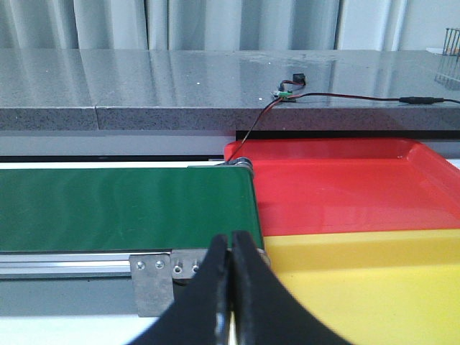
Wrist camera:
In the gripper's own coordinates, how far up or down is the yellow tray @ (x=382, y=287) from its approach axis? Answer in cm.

Down: 16.0 centimeters

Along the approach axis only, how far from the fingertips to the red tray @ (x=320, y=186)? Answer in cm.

37.9 centimeters

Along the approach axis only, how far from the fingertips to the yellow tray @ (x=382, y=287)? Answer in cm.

18.2 centimeters

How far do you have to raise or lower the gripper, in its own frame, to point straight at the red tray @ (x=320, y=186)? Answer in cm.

Down: 14.2 centimeters

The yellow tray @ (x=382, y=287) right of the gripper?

Yes

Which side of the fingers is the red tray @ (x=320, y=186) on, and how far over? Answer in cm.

Right: 13.0 centimeters

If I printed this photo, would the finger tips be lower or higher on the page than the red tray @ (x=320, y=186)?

Lower

